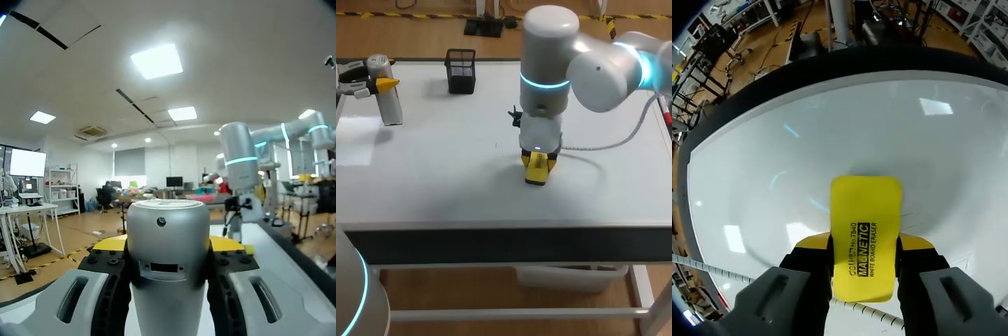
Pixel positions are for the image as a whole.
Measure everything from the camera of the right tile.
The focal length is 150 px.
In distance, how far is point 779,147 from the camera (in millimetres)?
144

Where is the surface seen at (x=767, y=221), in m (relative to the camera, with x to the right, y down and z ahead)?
(-0.079, 0.055, 0.136)

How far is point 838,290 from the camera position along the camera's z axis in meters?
0.082

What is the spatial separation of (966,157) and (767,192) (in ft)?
0.684

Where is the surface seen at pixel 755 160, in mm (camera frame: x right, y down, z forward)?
(-96, -9, 148)

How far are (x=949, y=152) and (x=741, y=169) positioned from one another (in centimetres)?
22.9

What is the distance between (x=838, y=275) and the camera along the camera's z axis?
84 millimetres

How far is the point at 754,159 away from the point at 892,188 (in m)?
0.146

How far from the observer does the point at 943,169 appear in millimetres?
113

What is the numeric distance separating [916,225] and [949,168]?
0.208ft

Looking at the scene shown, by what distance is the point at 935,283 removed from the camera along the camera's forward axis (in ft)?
0.116

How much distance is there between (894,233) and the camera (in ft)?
0.272

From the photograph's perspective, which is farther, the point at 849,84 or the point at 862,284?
the point at 849,84

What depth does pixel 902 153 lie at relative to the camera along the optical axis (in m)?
0.122

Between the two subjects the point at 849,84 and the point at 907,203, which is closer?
the point at 907,203

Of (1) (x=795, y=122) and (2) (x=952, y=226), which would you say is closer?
(2) (x=952, y=226)

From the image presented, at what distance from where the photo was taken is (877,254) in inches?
3.20

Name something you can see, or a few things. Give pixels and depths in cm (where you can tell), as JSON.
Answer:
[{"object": "spiral-wrapped cable", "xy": [724, 273]}, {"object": "yellow whiteboard eraser", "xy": [866, 211], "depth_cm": 8.8}]
